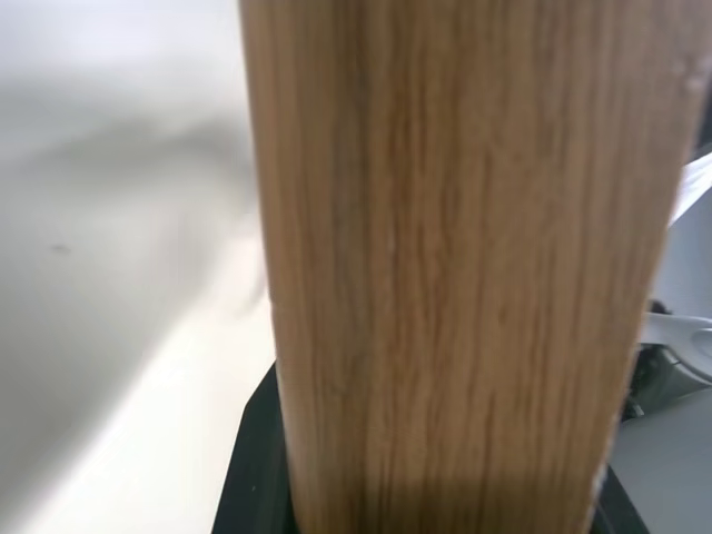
Question: What's the range from the camera to the spot at 88,455, in mm? Reply in plain English.
Answer: Maybe 211 mm.

Question: Which is further into the scene, the spot at 464,487 or the spot at 81,443? Reply in plain English.
Answer: That would be the spot at 81,443.

Question: For the spot at 515,189 and the spot at 112,409, which is farther from the camera? Reply in plain English.
Answer: The spot at 112,409 sits farther back.

Question: Tell me how far it is between the spot at 88,455 and the spot at 464,487. (in mm) Reply in plain English.
Answer: About 220 mm.

Question: Give the depth of the spot at 257,443 relative to the camera. (in mm) Reply in plain English.
Answer: The camera is 66 mm from the spot at 257,443.

Question: Find the depth of the spot at 602,223. (in mm) Reply in plain English.
Answer: It's roughly 51 mm from the lens.

Question: What distance is there between the spot at 81,443 and the spot at 257,443, in mm? Reply in plain English.
Answer: It comes to 196 mm.

